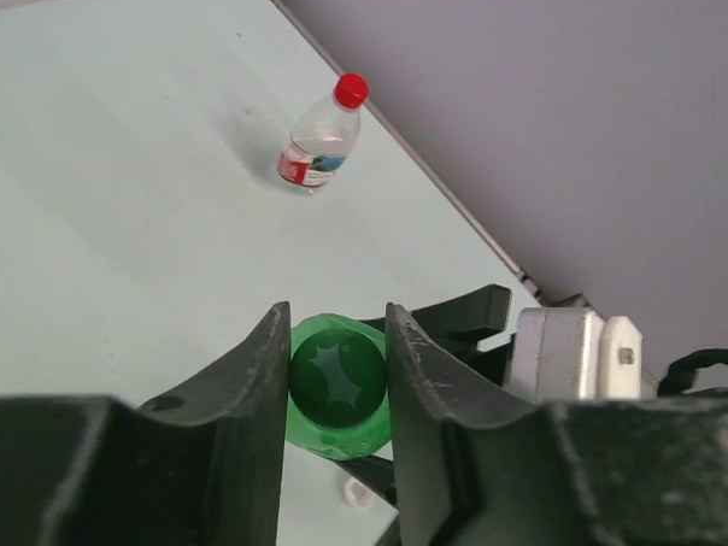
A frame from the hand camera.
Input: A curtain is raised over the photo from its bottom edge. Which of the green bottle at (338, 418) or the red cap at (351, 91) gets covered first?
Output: the green bottle
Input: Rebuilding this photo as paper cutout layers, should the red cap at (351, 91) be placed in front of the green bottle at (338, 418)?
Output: no
